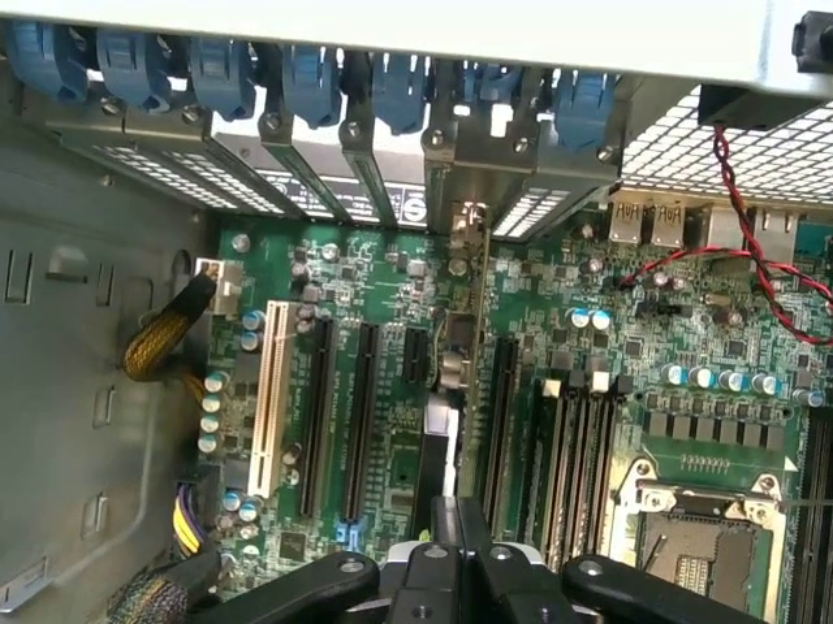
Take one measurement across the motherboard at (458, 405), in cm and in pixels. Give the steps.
Real size ≈ 27.2 cm
Endpoints: (207, 394), (807, 421)
Apparent size = √((807 - 207)² + (421 - 394)²) = 601 px
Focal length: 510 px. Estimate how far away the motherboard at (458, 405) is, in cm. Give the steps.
Distance = focal length · real size / apparent size = 510 · 27.2 / 601 = 23.1 cm
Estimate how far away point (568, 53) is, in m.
0.083
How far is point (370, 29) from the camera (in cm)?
8.3
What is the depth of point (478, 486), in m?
0.232
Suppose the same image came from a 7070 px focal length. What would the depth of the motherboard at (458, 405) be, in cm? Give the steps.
Distance = focal length · real size / apparent size = 7070 · 27.2 / 601 = 320.0 cm
